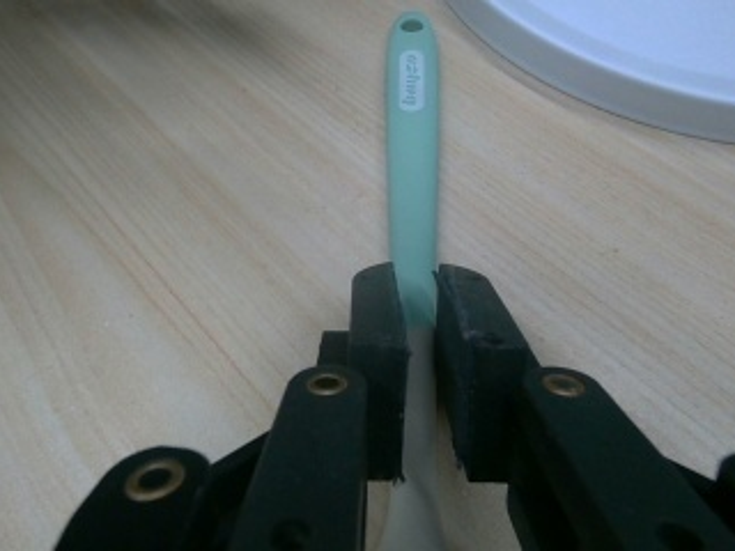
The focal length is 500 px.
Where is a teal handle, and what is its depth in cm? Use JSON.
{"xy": [412, 51], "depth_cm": 14.5}
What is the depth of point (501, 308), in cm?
8.0
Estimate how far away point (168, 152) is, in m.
0.143
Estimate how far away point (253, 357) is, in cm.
11.4
